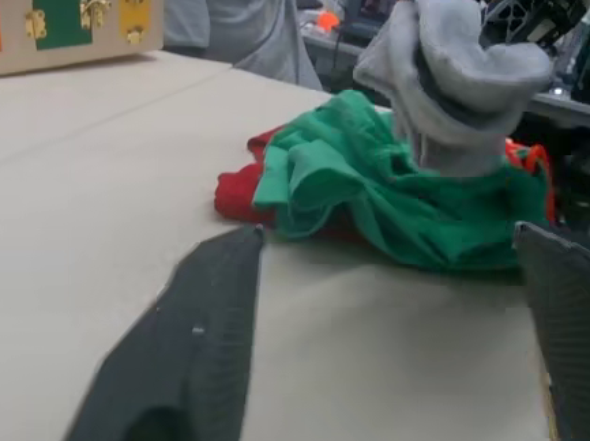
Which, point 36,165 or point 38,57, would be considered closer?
point 36,165

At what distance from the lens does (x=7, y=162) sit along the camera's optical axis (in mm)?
405

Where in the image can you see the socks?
[451, 76]

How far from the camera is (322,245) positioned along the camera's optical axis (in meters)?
0.365

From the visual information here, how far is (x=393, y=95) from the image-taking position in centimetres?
27.1

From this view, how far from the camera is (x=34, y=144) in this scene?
17.37 inches

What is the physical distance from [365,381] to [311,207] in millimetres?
125

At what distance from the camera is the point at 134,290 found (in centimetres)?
29.1

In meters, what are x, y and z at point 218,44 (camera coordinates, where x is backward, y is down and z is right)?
(-0.892, -0.294, -0.127)

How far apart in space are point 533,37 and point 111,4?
489 millimetres

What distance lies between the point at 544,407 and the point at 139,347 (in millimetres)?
256

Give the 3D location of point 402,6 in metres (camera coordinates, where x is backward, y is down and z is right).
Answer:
(-0.259, -0.106, 0.053)

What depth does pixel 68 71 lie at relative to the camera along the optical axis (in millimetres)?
635

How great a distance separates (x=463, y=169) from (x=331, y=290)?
4.10 inches

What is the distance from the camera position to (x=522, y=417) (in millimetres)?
254

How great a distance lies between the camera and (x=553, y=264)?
7.9cm

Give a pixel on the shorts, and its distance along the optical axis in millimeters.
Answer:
[391,187], 351 millimeters

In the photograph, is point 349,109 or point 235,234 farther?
point 349,109

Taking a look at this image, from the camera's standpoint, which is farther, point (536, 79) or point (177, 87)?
point (177, 87)

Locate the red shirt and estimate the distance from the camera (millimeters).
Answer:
(241,187), 375 millimeters
